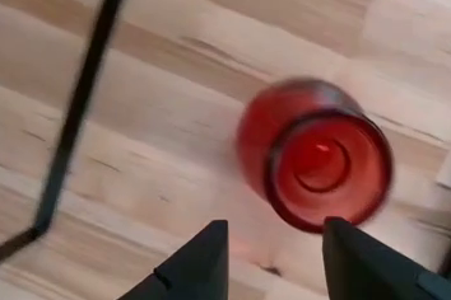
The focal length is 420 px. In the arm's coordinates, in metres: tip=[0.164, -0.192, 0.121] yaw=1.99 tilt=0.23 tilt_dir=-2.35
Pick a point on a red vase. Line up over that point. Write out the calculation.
Red vase: at (312, 148)
Where the gripper would land: (277, 207)
Gap right in the picture ≈ 0.012 m
Gap up in the picture ≈ 0.020 m
Picture right, in the arm's axes = (cos(yaw), sin(yaw)) = (cos(1.99), sin(1.99)) = (-0.407, 0.913)
Picture up, in the arm's axes = (-sin(yaw), cos(yaw)) = (-0.913, -0.407)
Move = gap right · picture right + gap up · picture up = 0.012 · (-0.407, 0.913) + 0.020 · (-0.913, -0.407) = (-0.023, 0.003) m
Goal = tip + move = (0.164, -0.192) + (-0.023, 0.003) = (0.141, -0.189) m
Length of the move = √((-0.023)² + 0.003²) = 0.023 m
Already lined up (within 0.02 m)? 0.023 ≥ 0.02, so no
